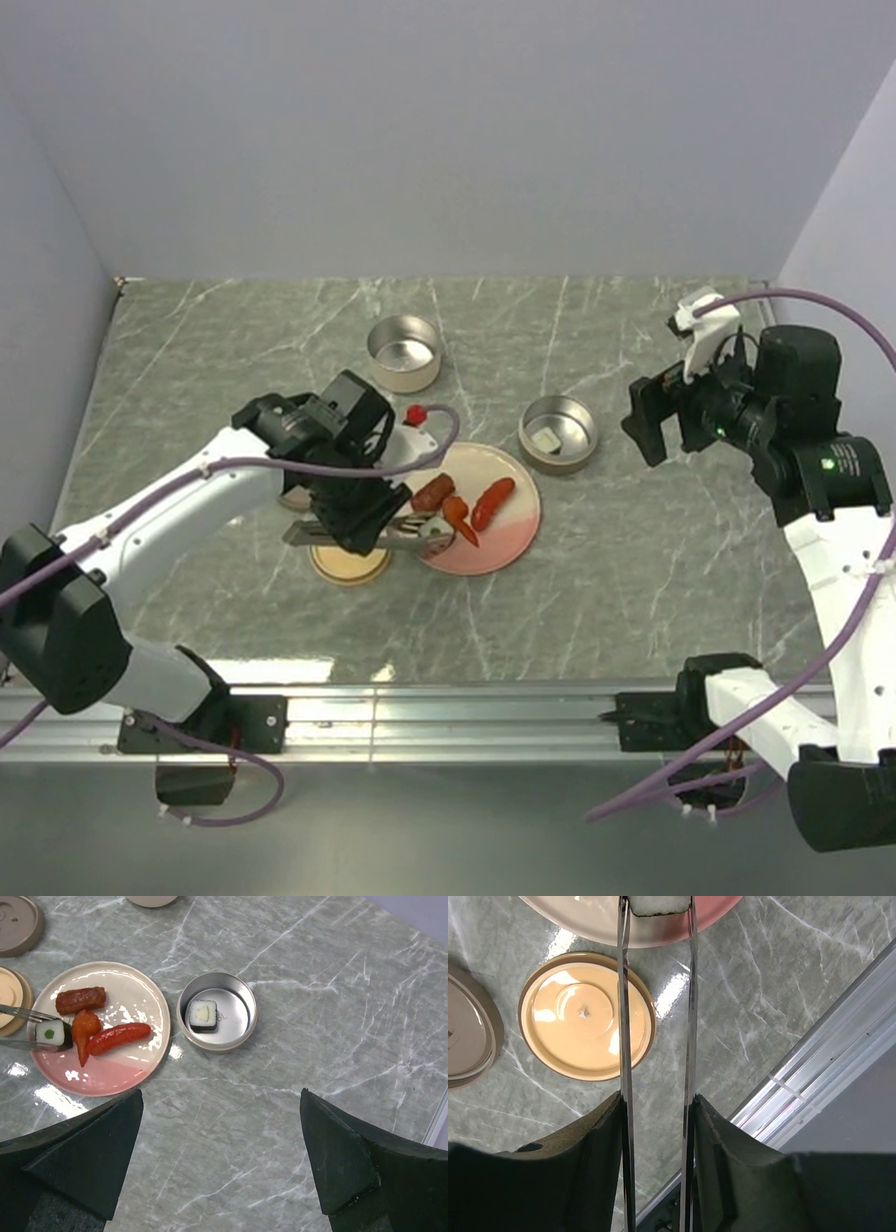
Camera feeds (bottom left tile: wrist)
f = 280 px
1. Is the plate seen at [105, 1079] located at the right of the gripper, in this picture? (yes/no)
No.
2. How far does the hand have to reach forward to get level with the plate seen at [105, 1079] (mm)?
156
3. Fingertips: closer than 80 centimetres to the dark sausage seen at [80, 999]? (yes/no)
Yes.
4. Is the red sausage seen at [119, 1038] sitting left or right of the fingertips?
left
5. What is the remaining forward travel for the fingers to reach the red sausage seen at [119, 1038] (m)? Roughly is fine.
0.20
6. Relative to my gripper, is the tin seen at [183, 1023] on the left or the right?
left
